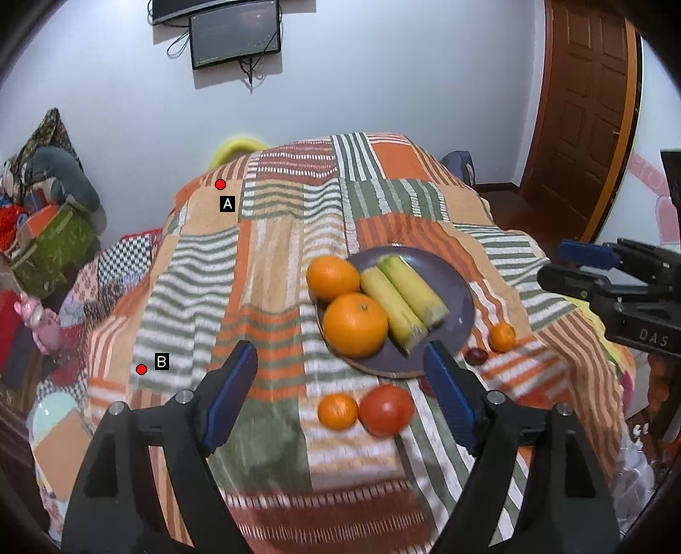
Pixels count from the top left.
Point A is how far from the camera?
Approx. 18.5 inches

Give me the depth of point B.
Approx. 8.7 inches

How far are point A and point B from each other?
Approx. 15.1 inches

